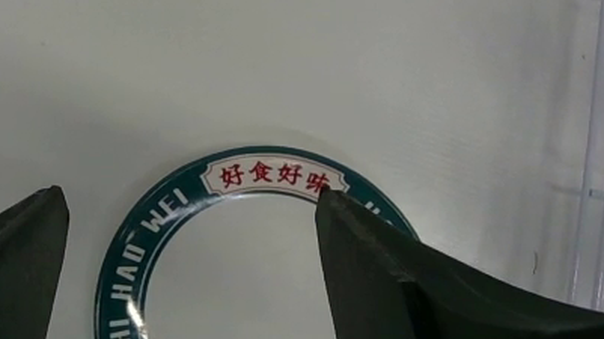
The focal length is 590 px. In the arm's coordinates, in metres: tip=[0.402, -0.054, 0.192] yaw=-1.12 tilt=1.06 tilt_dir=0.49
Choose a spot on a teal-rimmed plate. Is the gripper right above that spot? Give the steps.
Teal-rimmed plate: pixel (232, 326)
Going straight down, the gripper lands at: (222, 226)
Error right in the image ≈ 0.005 m
Error up in the image ≈ -0.052 m
Image right, in the arm's axes = (cos(yaw), sin(yaw)) = (cos(-1.12), sin(-1.12)) = (0.436, -0.900)
Image up, in the arm's axes = (-sin(yaw), cos(yaw)) = (0.900, 0.436)
Move = error right × image right + error up × image up = 0.005 × (0.436, -0.900) + (-0.052) × (0.900, 0.436) = (-0.045, -0.027) m
New position = tip + move = (0.402, -0.054) + (-0.045, -0.027) = (0.357, -0.081) m
Distance to move = √((-0.045)² + (-0.027)²) = 0.052 m
Lined up (within 0.02 m)? 0.052 ≥ 0.02, so no
